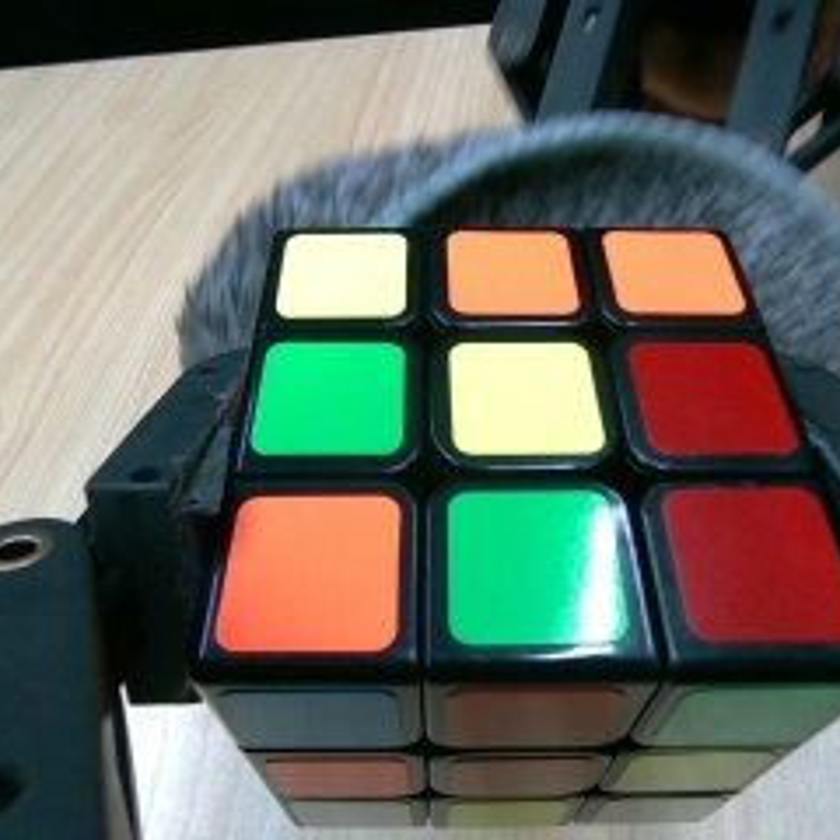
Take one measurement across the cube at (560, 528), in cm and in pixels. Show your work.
True size ≈ 6.0 cm
Endpoints: (204, 528), (834, 528)
Size in the image = 834 - 204 = 630 px
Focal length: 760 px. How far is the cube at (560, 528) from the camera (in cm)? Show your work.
Depth = focal length · true size / size in the image = 760 · 6.0 / 630 = 7.2 cm
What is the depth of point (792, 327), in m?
0.124
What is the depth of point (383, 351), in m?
0.085
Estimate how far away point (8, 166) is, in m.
0.431
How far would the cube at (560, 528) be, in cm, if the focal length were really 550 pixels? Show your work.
Depth = focal length · true size / size in the image = 550 · 6.0 / 630 = 5.2 cm
